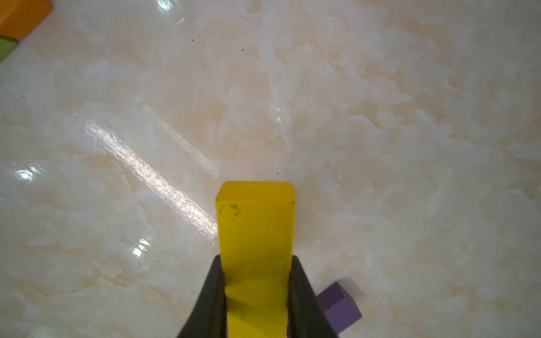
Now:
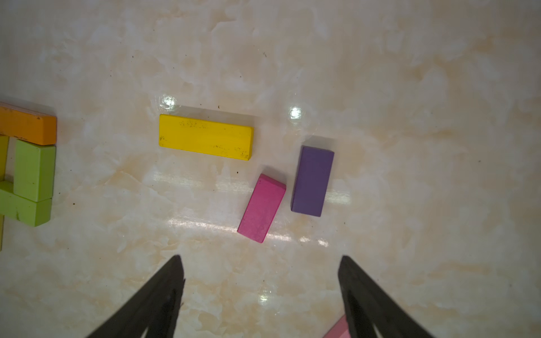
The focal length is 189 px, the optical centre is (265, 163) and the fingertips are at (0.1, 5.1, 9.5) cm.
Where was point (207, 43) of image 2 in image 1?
[336, 122]
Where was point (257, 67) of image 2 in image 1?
[359, 189]
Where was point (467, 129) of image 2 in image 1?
out of view
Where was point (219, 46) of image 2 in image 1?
[344, 136]
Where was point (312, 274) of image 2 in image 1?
out of view
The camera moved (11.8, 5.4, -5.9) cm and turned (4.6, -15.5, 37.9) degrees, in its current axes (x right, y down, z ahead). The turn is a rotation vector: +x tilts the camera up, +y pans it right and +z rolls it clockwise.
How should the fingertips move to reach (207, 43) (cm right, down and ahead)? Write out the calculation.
In image 1: (336, 122)
Lens distortion: small
Without the rotation = (336, 122) rotated by (-4.6, 15.5, -37.9) degrees = (354, 77)
Parallax in x = 354 - 207 = 147 px
Pixels from centre = 354 - 265 = 89 px
Depth = (focal length * move right - pixels from centre * move ahead) / parallax = (189 * 11.8 - 89 * (-5.9)) / 147 = (2230.2 - (-525.1)) / 147 = 2755.3 / 147 = 18.7 cm
Right of the camera ≈ -5.7 cm
Down from the camera ≈ -11.1 cm
From the fingertips = (right, down, depth) - fingertips = (-5.7, -11.1, 18.7) - (0.1, 5.1, 9.5) = (-5.8, -16.2, 9.2) cm
Would the fingertips close on that exact spot? no
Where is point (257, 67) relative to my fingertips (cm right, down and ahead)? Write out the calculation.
In image 1: (359, 189)
Lens distortion: small
Without the rotation = (359, 189) rotated by (-4.6, 15.5, -37.9) degrees = (432, 115)
Parallax in x = 432 - 257 = 175 px
Pixels from centre = 432 - 265 = 167 px
Depth = (focal length * move right - pixels from centre * move ahead) / parallax = (189 * 11.8 - 167 * (-5.9)) / 175 = (2230.2 - (-985.3)) / 175 = 3215.5 / 175 = 18.4 cm
Right of the camera ≈ -0.7 cm
Down from the camera ≈ -8.7 cm
From the fingertips = (right, down, depth) - fingertips = (-0.7, -8.7, 18.4) - (0.1, 5.1, 9.5) = (-0.8, -13.8, 8.9) cm
Would the fingertips close on that exact spot? no
